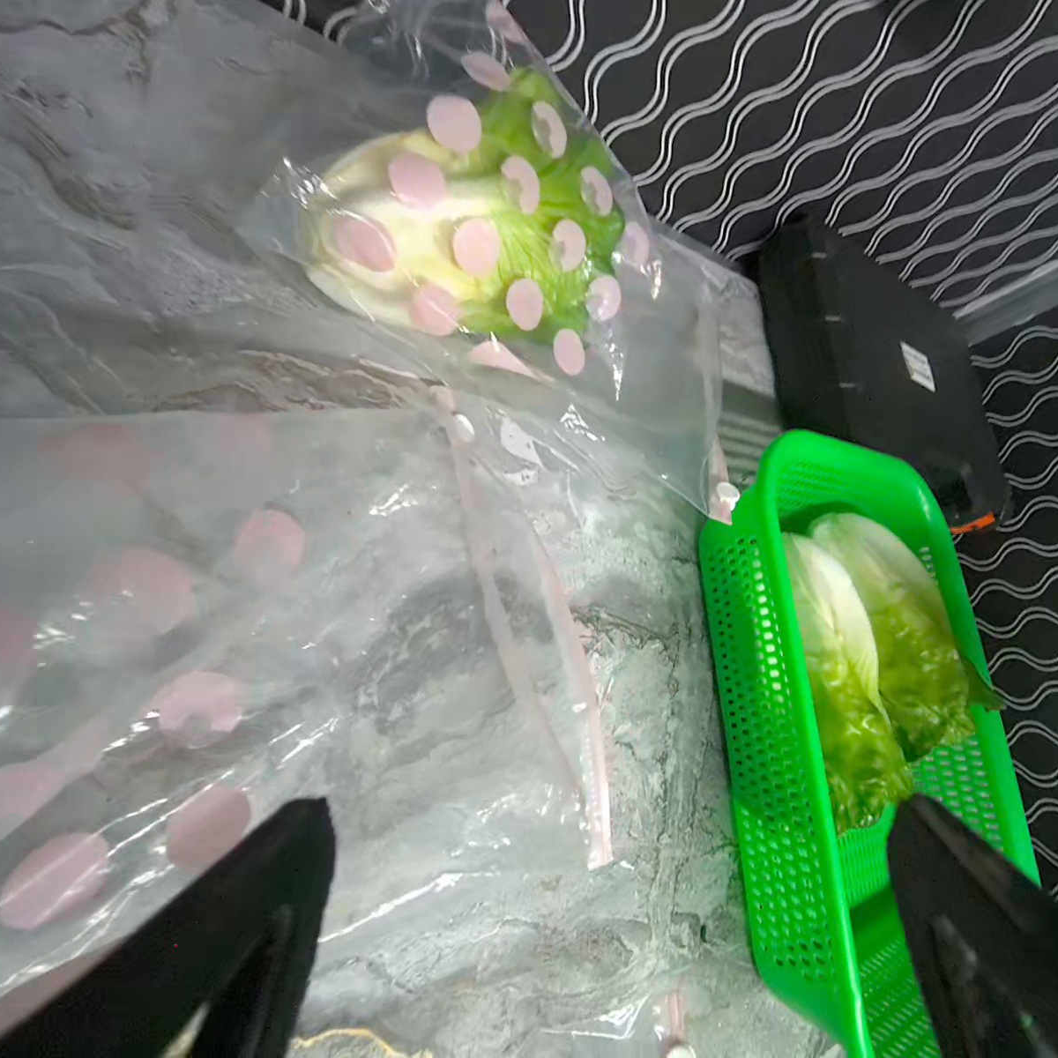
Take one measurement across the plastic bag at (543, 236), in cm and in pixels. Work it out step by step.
Physical size ≈ 16.2 cm
Edges: (441, 379), (607, 150)
Size in the image = sqrt((607 - 441)^2 + (379 - 150)^2) = 283 px
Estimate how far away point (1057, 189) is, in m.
0.625
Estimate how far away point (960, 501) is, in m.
0.675
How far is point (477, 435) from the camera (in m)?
0.361
